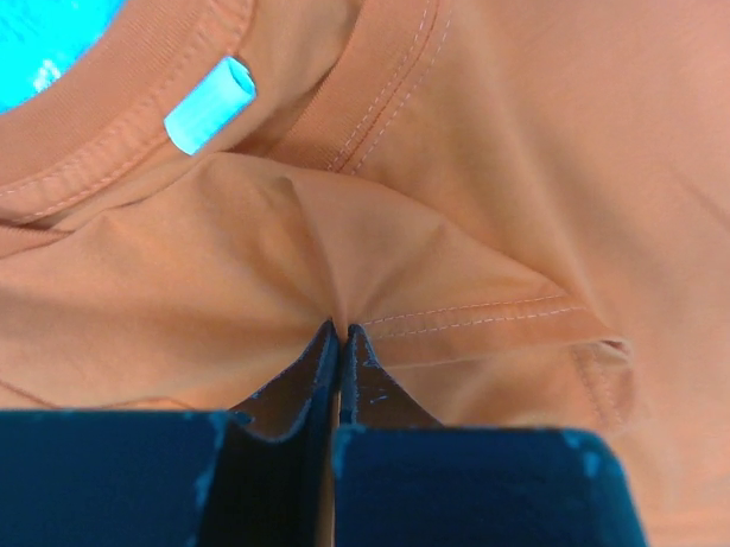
Operator: Any idea how far point (x=51, y=217) is from point (x=351, y=150)? (Unit: m)
Robot: 0.092 meters.
Operator: Tell me the distance between point (x=190, y=226) and point (x=532, y=392). (Unit: m)
Robot: 0.141 meters.
Operator: Work out how far point (x=190, y=226) is from the camera's viewpoint. (Unit: m)
Robot: 0.142 meters.
Operator: From where this photo was taken, how far away is point (x=436, y=482)? (Unit: m)
Robot: 0.031 meters.
Operator: nearer the camera? point (x=351, y=150) or point (x=532, y=392)
Robot: Point (x=351, y=150).
Operator: Depth reading at point (x=354, y=319)? (Unit: m)
Robot: 0.155 meters.
Operator: nearer the camera? point (x=543, y=243) or point (x=51, y=217)
Robot: Point (x=51, y=217).
